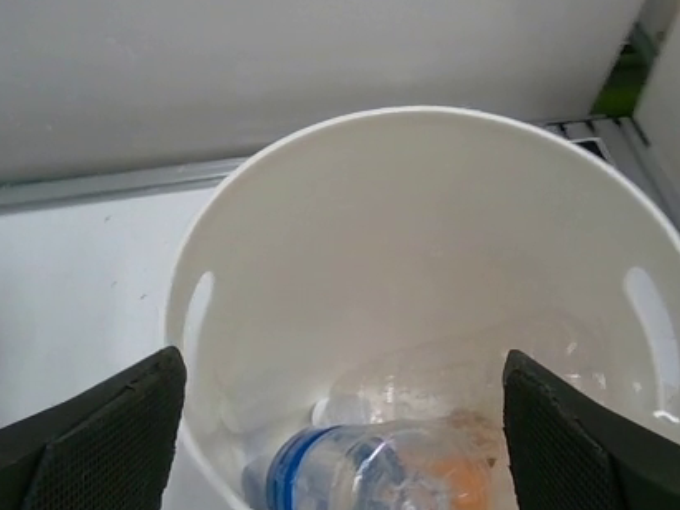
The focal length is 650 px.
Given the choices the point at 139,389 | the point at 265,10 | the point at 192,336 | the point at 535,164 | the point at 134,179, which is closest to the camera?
the point at 139,389

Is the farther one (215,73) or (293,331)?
(215,73)

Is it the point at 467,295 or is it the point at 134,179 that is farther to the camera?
the point at 134,179

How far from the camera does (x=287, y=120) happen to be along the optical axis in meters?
0.634

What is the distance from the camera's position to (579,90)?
2.157 feet

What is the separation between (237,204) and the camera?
26.4cm

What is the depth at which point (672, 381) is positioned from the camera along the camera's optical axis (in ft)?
0.739

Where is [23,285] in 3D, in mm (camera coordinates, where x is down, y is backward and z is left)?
(25, -525, 252)

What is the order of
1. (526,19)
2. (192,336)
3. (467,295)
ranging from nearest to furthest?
(192,336) < (467,295) < (526,19)

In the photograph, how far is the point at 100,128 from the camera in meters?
0.610

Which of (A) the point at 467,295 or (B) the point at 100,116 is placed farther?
(B) the point at 100,116

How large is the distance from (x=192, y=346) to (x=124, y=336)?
0.268 meters

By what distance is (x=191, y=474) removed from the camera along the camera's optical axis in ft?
1.416

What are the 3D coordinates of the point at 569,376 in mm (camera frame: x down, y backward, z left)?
(57, -299, -109)

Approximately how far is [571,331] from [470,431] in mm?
103

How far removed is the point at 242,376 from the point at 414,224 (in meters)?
0.114

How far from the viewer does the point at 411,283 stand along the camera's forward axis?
343mm

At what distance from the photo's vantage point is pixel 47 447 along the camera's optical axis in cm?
8.9

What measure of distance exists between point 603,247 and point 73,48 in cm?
45.3

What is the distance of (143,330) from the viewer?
1.635ft

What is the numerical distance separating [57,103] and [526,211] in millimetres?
455

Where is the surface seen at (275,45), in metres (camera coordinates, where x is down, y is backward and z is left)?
(-0.177, -0.563, 0.054)

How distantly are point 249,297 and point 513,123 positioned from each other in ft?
0.458
